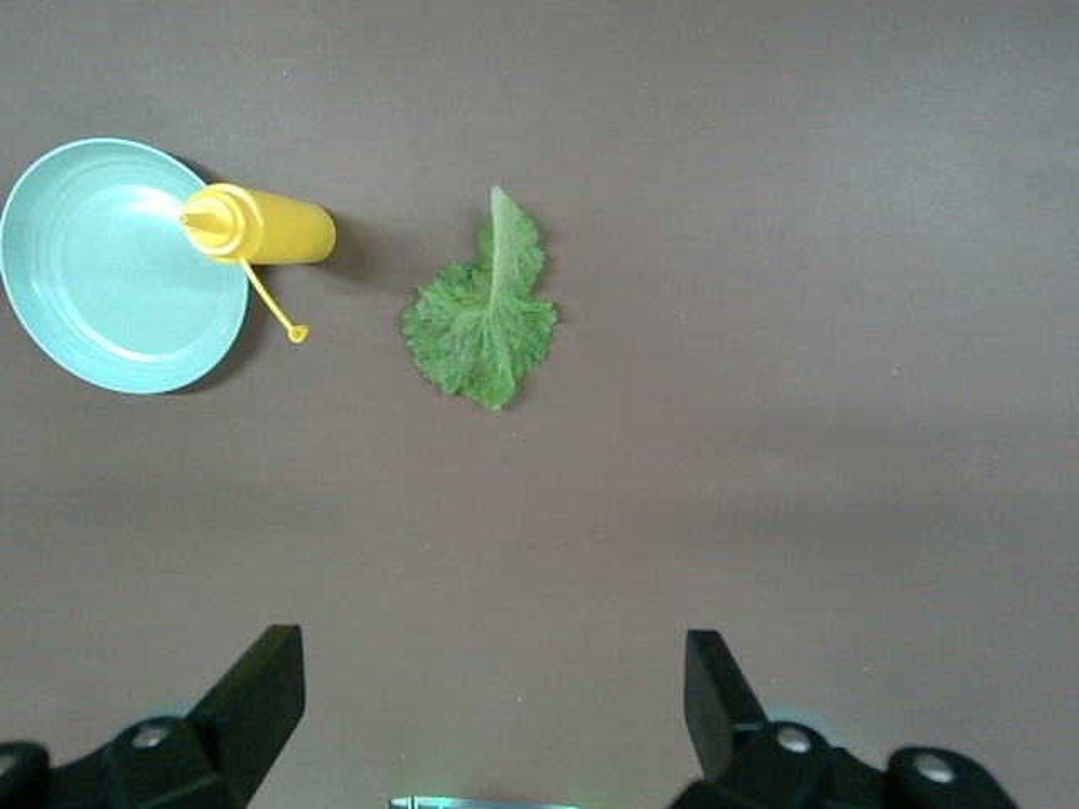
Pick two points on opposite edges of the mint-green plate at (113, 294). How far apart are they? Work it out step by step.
Actual size ≈ 20.0 cm
Opposite edges: (64, 145), (172, 389)
Size in pixels = sqrt((172 - 64)^2 + (389 - 145)^2) = 267 px
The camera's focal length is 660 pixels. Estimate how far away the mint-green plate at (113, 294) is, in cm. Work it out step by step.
Distance = focal length * actual size / size in pixels = 660 * 20.0 / 267 = 49.4 cm
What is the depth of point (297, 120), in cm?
50.9
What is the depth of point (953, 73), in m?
0.488
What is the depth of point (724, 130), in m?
0.501
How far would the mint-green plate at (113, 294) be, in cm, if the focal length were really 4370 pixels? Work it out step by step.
Distance = focal length * actual size / size in pixels = 4370 * 20.0 / 267 = 327.3 cm
